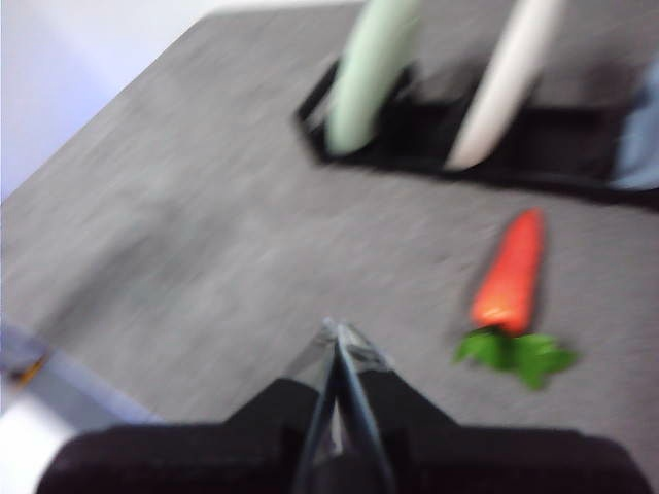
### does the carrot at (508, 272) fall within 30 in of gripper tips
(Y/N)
Y

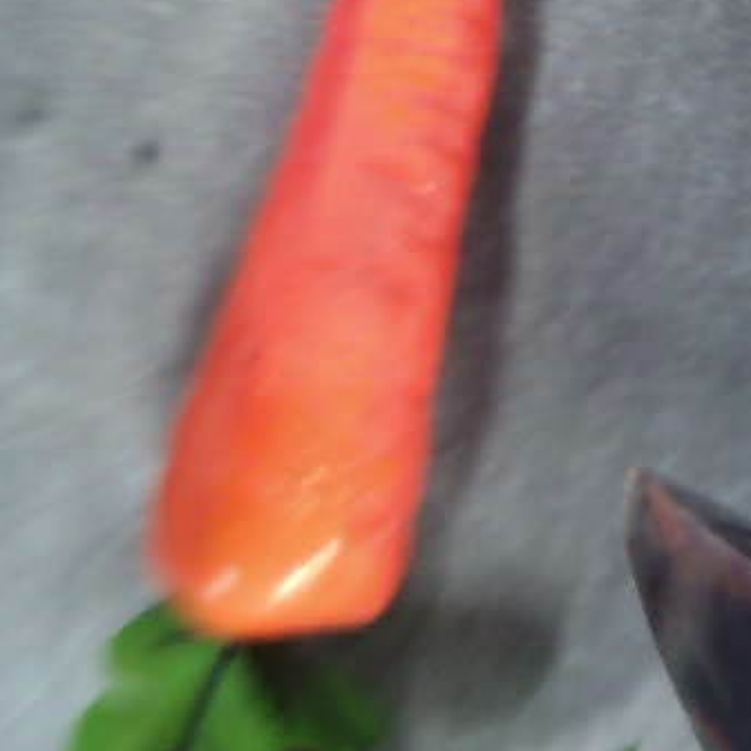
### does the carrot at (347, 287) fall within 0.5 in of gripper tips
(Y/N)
N

